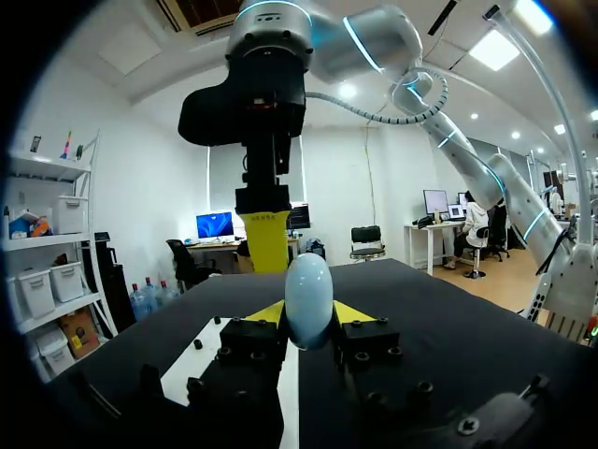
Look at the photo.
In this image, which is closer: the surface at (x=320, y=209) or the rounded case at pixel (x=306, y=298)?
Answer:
The rounded case at pixel (x=306, y=298)
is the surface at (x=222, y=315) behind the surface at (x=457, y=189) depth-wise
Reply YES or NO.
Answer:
NO
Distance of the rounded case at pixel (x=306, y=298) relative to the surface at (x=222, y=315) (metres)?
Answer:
Around 0.32m
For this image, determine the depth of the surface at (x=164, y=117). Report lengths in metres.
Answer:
Around 1.75m
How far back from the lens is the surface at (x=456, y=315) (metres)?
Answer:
Around 0.22m
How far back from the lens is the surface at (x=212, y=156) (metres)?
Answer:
Around 2.86m
